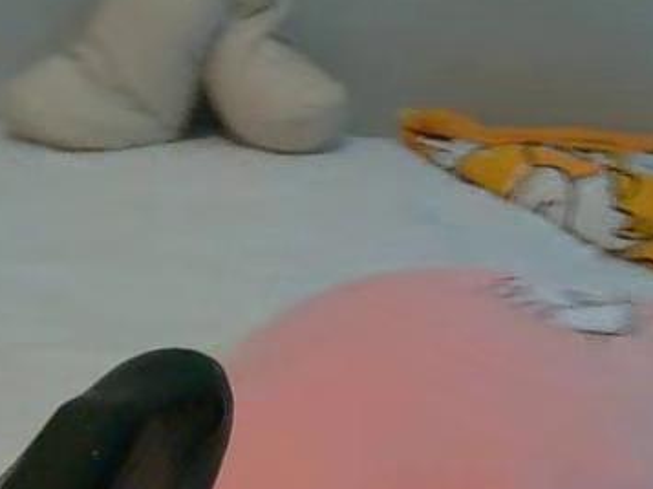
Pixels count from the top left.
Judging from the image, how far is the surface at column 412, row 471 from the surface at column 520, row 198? 74.1 centimeters
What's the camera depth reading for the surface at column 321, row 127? 102.8 centimeters
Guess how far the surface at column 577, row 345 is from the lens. 29.3 centimeters
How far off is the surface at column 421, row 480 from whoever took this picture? 20.3 centimeters
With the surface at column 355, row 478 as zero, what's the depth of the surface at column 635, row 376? 8.0 centimeters
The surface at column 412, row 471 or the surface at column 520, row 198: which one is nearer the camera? the surface at column 412, row 471
